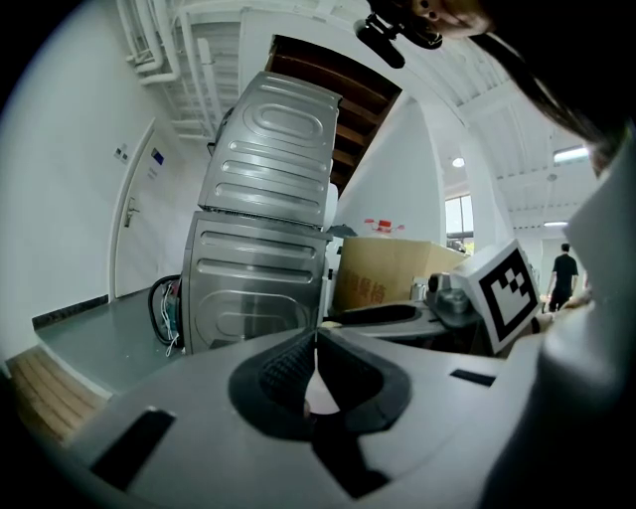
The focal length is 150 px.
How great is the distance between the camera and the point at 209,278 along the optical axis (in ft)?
1.42

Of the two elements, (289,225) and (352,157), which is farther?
(352,157)

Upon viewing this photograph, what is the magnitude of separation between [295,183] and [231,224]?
0.28 m

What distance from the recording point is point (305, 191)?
55.0cm

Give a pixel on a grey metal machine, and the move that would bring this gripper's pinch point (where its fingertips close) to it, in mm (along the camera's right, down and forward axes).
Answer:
(267, 249), offset (-182, -75, 396)

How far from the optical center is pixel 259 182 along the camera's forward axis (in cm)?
49.0

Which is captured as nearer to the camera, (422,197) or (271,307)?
(271,307)

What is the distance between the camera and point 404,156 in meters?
1.12

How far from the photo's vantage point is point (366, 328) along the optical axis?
113 millimetres

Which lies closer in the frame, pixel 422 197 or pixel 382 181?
pixel 422 197

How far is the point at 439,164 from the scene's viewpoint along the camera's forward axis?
87.6cm

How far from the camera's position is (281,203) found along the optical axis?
520 mm

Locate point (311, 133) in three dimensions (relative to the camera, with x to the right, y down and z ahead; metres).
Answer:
(-0.028, -0.533, 0.553)

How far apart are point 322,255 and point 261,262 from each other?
225mm

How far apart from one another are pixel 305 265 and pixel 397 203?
3.694ft

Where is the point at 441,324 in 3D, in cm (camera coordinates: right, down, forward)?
(9.6, 5.4, 9.1)

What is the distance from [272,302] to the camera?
506 millimetres

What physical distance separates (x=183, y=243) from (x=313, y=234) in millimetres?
2523
